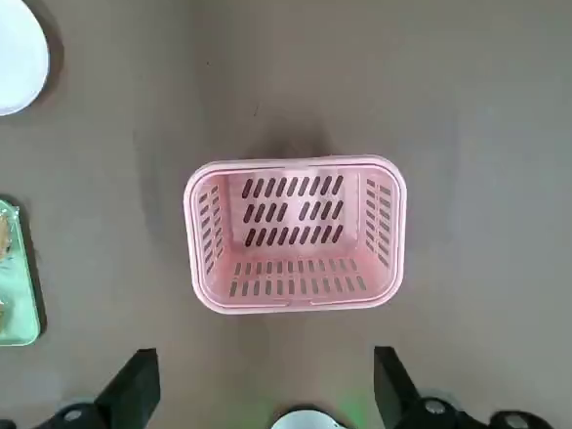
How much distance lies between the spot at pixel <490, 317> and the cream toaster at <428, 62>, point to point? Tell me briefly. This photo doesn't show any cream toaster.
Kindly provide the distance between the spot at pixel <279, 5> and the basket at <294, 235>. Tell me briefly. Best guess: 35 cm.
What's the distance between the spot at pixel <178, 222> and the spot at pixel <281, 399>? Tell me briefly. 39 cm
